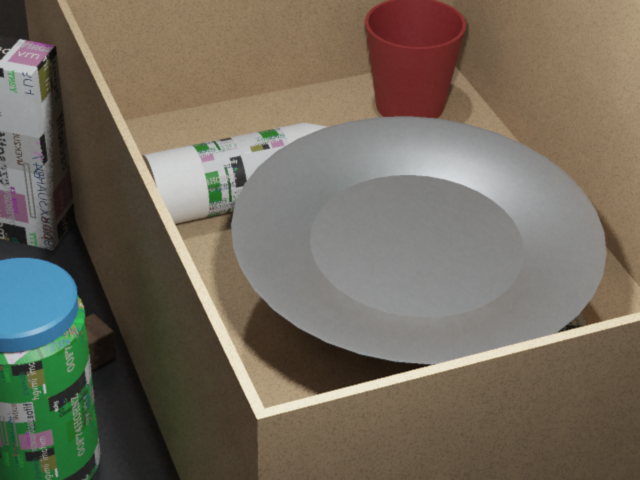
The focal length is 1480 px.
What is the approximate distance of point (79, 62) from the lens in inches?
40.38

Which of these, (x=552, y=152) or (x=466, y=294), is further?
(x=552, y=152)

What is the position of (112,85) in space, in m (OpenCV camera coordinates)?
(-0.183, -0.136, 1.300)

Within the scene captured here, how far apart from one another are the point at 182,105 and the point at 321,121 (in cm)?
12.7

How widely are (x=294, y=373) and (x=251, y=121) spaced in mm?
328

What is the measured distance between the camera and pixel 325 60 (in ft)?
4.49

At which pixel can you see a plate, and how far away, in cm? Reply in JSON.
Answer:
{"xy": [418, 239], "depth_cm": 105.6}

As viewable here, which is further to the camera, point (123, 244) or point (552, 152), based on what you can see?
point (552, 152)

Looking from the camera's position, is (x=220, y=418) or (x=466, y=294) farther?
(x=466, y=294)

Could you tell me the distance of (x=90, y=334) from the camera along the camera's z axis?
1.07 meters

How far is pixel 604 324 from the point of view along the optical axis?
798mm

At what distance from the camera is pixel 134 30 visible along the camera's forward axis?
1275 millimetres

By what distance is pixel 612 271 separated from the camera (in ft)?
3.85

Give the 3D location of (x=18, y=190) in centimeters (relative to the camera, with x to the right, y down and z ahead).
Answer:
(-23.6, -3.9, 115.6)

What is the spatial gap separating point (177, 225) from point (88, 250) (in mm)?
76

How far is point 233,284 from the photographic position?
115.2 centimetres

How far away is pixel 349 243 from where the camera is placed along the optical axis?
1.05 m

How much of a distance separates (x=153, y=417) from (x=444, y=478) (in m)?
0.29
